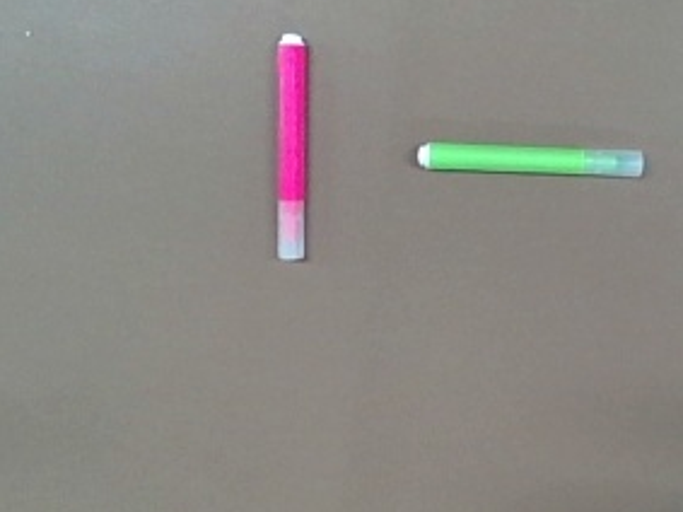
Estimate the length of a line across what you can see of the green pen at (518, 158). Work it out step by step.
True size ≈ 13.4 cm
Edge pixels: (418, 155), (642, 163)
Size in pixels = sqrt((642 - 418)^2 + (163 - 155)^2) = 224 px
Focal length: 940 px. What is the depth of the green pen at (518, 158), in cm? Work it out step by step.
Depth = focal length * true size / size in pixels = 940 * 13.4 / 224 = 56.2 cm
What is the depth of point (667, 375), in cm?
58.2
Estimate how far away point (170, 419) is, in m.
0.595
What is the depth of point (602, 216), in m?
0.567
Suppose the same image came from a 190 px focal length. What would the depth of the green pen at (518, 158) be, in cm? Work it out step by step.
Depth = focal length * true size / size in pixels = 190 * 13.4 / 224 = 11.4 cm
